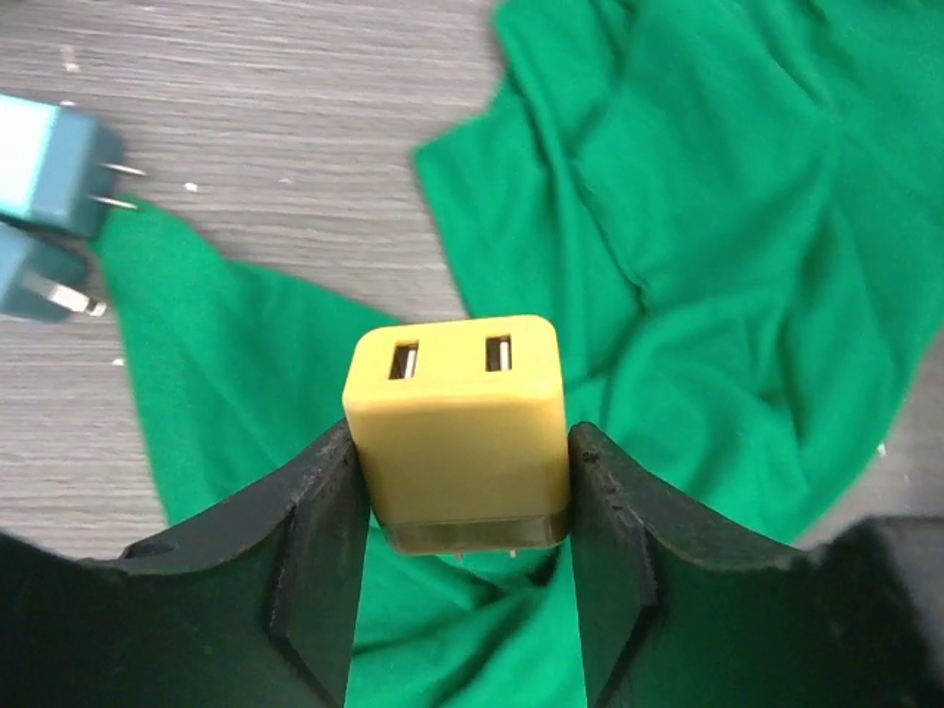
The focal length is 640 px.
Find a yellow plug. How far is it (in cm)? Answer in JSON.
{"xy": [452, 397], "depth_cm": 11.1}
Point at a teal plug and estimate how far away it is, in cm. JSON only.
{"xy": [31, 165], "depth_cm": 21.3}
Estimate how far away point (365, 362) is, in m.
0.12
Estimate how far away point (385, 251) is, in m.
0.26
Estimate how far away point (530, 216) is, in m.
0.25
